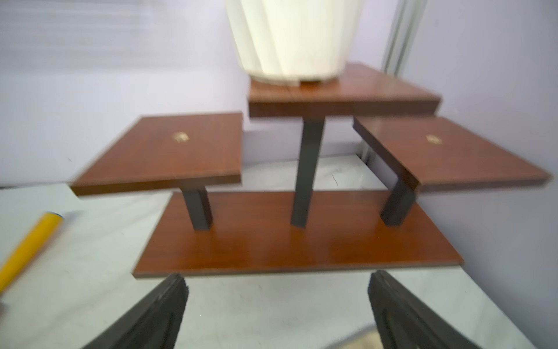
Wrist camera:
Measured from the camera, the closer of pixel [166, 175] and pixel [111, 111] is pixel [166, 175].
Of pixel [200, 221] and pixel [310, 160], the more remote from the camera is pixel [200, 221].
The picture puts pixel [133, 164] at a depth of 0.187 metres.
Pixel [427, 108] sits 0.152 metres from the camera.
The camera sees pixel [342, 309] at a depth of 0.247 metres.
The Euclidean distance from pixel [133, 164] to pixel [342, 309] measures 0.285 metres.
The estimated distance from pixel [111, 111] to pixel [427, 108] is 0.475 metres.
